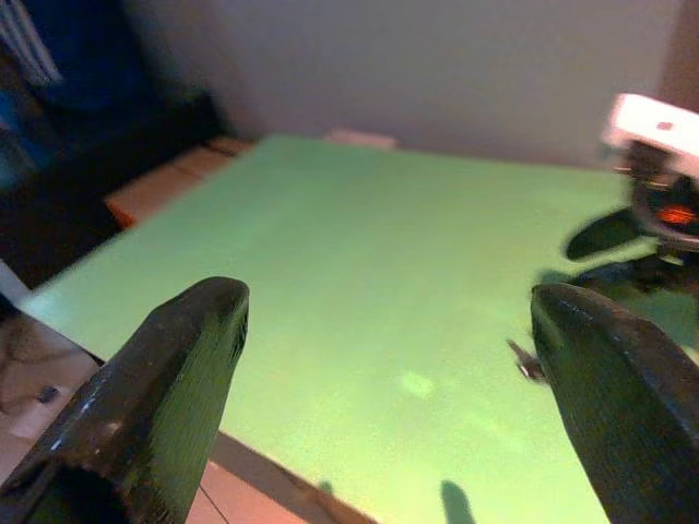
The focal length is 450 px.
Input: In this picture, how far from the camera is point column 368, row 483 (cm)?
Output: 28.7 cm
Input: How much distance separates the camera from point column 253, row 83 (cm)?
Output: 85.1 cm
Input: How far into the scene is point column 181, row 149, counting from the camera (cm)?
Output: 93.7 cm
Input: which of point column 348, row 214 and point column 243, row 320 does the camera see from farther away
Output: point column 348, row 214
Input: Measure how far point column 243, row 320 and point column 253, row 83 are from each other. In cm, please.
Output: 84.7 cm
Input: In this picture, how far from the camera is point column 142, row 347 (cm)?
Output: 6.8 cm
